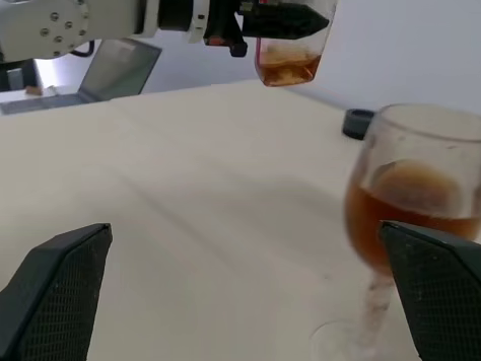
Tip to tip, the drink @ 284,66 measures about 0.06 meters.
